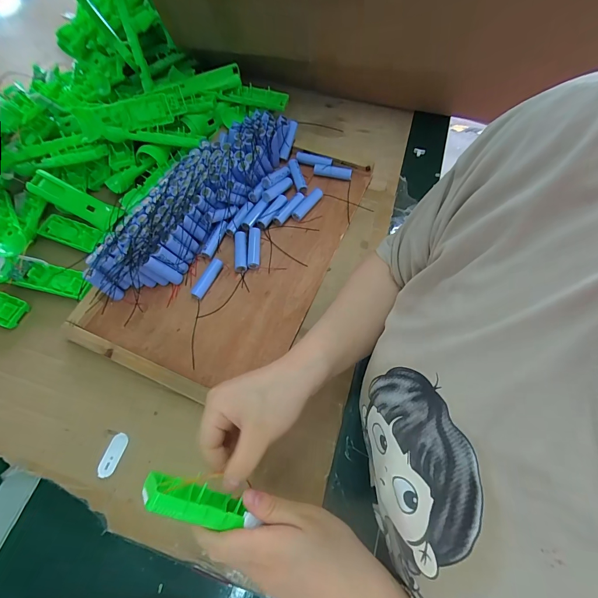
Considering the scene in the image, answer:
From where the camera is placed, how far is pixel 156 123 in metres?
0.559

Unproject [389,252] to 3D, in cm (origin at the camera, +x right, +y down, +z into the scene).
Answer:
(10.6, -5.4, 39.4)

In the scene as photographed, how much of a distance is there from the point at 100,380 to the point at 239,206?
1.063 feet

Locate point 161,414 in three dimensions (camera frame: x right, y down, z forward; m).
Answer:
(-0.176, 0.147, 0.432)

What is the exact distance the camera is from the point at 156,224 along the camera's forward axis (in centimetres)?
47.8

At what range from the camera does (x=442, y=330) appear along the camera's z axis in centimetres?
24.4

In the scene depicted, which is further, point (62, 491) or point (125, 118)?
point (125, 118)

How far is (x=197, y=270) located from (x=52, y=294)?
213 millimetres

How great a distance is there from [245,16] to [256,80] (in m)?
0.162

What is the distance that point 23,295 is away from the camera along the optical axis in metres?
0.503

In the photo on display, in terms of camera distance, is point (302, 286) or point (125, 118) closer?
point (302, 286)

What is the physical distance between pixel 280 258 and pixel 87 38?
0.673 meters

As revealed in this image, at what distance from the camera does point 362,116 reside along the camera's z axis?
664 millimetres

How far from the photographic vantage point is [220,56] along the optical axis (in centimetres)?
63.7

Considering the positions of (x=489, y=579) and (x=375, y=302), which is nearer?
(x=489, y=579)

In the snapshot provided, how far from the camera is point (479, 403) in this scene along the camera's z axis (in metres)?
0.209

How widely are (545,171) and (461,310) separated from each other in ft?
0.309

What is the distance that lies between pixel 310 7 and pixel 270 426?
58.1cm

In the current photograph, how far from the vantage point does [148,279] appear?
1.605 ft

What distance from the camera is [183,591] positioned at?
1.179ft

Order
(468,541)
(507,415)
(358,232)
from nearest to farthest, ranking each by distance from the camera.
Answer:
(507,415), (468,541), (358,232)

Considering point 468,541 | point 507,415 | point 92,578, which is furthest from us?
point 92,578

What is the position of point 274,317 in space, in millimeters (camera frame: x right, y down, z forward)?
(-35, 27, 482)
